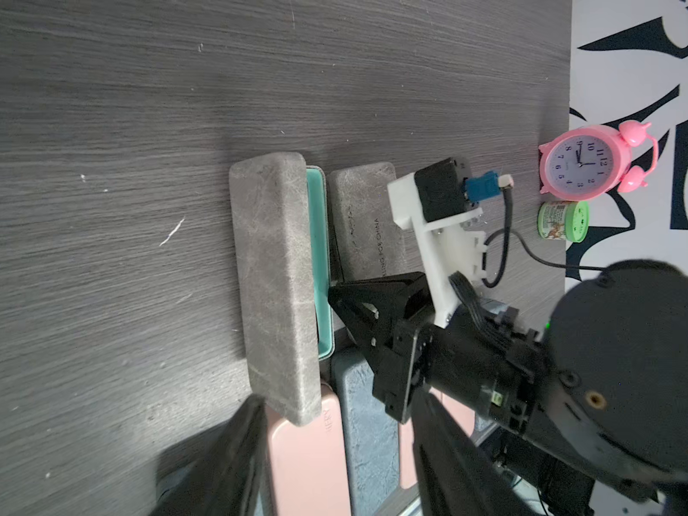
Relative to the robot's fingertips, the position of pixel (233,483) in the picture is lower.
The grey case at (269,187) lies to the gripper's left.
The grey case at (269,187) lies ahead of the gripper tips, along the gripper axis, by 0.104 meters.
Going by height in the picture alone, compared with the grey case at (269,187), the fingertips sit lower.
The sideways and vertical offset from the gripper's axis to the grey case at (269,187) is 0.037 meters left and 0.043 meters up.
